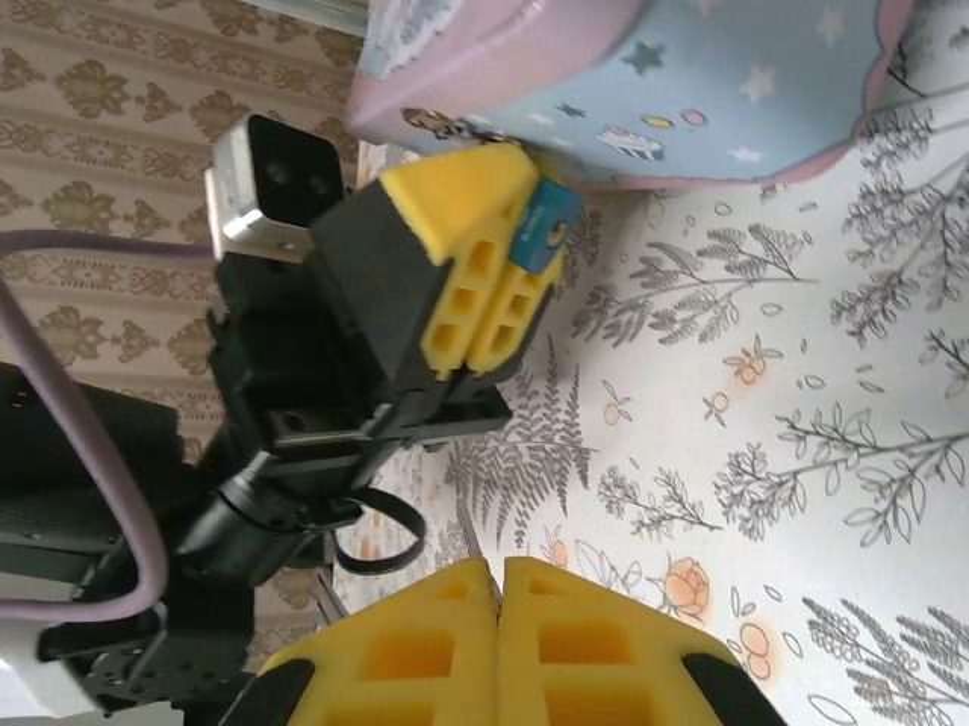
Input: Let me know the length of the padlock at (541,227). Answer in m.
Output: 0.023
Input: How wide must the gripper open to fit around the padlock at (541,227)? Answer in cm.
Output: 1.3
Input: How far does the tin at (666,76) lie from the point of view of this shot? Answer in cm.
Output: 11.0
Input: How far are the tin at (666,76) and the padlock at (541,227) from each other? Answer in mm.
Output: 55
